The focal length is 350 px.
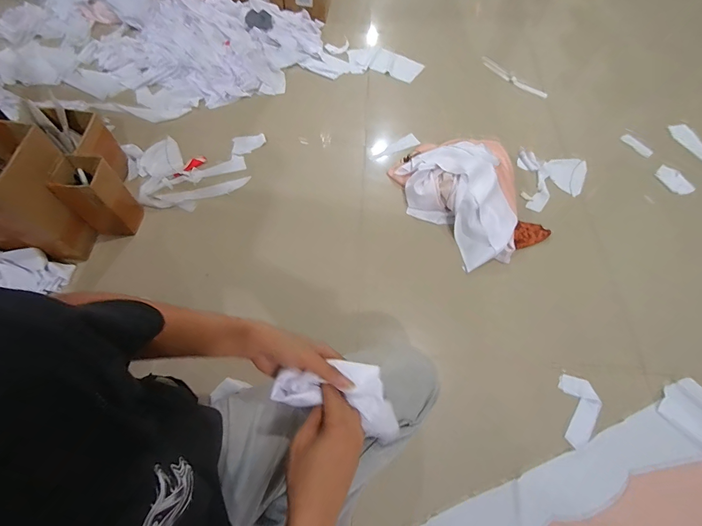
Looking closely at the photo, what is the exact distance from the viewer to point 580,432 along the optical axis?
0.644 m

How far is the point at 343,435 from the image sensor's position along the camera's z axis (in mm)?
365

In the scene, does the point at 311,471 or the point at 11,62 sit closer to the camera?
the point at 311,471

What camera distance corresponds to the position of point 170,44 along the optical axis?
1068 mm

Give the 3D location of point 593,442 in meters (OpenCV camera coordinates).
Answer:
(0.444, 0.328, 0.635)

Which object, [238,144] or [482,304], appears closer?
[482,304]

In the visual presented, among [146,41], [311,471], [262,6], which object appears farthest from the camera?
[262,6]

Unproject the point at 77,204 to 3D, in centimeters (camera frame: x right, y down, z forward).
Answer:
(-53.0, -11.3, 67.3)

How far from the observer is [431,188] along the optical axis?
85.4cm

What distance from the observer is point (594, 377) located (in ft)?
2.359

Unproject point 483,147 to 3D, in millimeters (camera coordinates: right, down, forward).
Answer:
(341, -299, 895)

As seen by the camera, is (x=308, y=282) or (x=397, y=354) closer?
(x=397, y=354)

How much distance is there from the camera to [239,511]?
1.481 ft

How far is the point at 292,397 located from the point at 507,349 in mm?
528

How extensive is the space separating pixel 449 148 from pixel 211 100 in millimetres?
699

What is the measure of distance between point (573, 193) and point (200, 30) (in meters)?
1.227

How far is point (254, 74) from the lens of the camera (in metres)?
1.062

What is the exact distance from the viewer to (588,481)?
0.604 m

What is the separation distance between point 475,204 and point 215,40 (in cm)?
95.2

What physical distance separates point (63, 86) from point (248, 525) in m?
1.243

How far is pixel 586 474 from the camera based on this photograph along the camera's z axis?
0.607m

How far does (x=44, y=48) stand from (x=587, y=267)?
5.403 ft

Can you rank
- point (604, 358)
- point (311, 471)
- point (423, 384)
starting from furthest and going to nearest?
point (604, 358)
point (423, 384)
point (311, 471)
